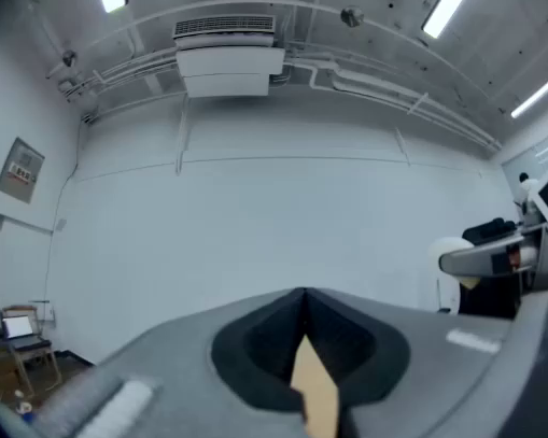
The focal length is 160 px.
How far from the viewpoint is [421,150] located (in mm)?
1601

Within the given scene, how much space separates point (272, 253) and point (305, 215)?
40.2cm

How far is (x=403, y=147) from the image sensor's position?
1563 mm

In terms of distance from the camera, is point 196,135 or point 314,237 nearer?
point 314,237

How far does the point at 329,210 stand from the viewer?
133.7 cm

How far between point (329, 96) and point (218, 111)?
1.430m

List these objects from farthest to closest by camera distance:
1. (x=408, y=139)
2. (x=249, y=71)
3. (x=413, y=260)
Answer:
1. (x=408, y=139)
2. (x=413, y=260)
3. (x=249, y=71)

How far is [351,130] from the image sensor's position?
62.49 inches

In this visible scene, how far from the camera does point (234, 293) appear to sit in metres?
1.145

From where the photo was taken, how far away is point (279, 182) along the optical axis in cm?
137.9

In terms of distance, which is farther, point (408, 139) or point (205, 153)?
point (408, 139)

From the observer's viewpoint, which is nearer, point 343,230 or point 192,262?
point 192,262

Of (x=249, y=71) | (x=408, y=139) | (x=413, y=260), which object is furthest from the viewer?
(x=408, y=139)

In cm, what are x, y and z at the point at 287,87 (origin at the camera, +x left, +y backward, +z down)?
(-13.9, -172.1, -168.8)

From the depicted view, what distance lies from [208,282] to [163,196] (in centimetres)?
82.8

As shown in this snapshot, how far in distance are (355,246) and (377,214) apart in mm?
403

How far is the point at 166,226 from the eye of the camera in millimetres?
1239

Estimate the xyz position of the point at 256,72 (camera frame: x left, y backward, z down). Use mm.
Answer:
(192, -1153, -1308)

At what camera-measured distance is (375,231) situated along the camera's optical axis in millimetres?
1305

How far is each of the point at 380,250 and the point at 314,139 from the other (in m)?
1.266

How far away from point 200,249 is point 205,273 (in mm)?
189

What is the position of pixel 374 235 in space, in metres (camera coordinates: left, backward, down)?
(-0.896, -1.298, 0.156)

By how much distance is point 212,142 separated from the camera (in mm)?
1462
